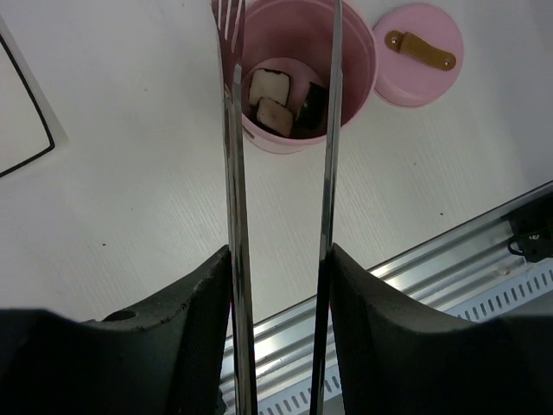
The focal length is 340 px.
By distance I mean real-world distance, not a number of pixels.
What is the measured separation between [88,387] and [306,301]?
37.9cm

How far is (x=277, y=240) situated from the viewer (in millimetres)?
395

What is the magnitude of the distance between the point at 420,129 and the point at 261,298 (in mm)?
273

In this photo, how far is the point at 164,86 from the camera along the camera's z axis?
0.364m

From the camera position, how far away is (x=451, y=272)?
418 mm

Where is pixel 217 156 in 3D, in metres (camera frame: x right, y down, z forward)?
(-0.071, -0.058, 0.378)

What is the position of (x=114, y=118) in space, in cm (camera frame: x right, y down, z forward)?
(-18.1, -9.8, 36.4)

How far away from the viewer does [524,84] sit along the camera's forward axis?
1.306ft

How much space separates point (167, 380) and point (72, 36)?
1.339ft

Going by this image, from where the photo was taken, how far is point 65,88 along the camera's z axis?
0.356 meters

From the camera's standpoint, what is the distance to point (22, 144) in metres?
0.355

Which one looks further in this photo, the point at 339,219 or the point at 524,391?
the point at 339,219

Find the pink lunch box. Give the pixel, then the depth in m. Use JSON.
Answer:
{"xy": [361, 60], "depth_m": 0.250}

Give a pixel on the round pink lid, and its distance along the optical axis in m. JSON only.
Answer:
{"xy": [415, 82], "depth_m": 0.364}

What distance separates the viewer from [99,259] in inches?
14.98

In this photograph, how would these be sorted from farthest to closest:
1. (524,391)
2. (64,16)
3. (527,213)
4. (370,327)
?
1. (527,213)
2. (64,16)
3. (370,327)
4. (524,391)

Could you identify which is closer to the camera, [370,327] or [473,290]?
[370,327]

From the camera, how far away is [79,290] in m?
0.382

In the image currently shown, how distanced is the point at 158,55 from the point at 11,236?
25.6 cm
